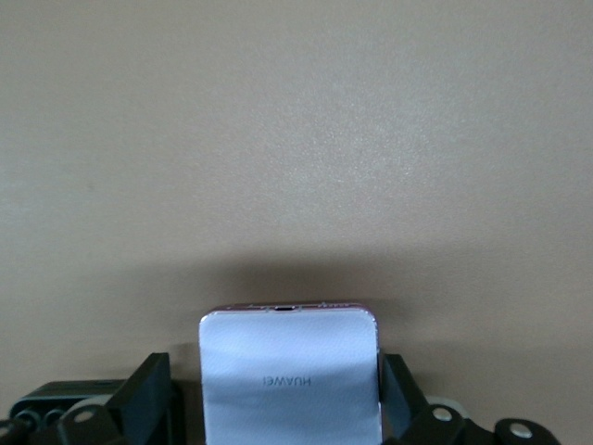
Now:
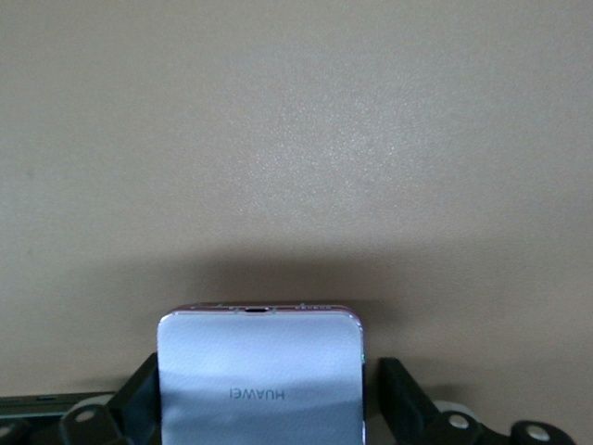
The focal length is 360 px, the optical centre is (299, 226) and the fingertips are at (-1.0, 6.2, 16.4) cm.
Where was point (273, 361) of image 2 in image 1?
[300, 352]
